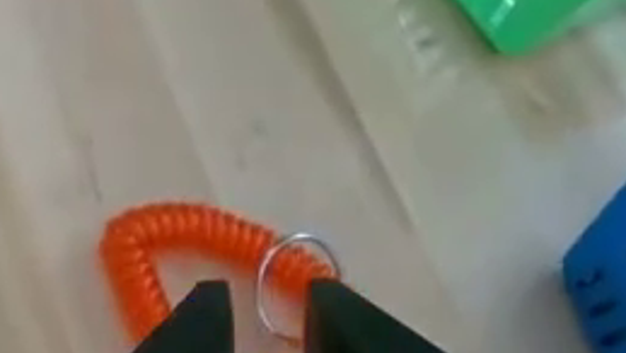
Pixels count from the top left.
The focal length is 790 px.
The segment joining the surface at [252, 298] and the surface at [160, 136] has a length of 46 mm.
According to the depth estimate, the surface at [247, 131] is 202 mm from the camera.
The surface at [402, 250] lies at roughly 201 mm from the camera.
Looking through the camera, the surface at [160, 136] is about 193 mm away.
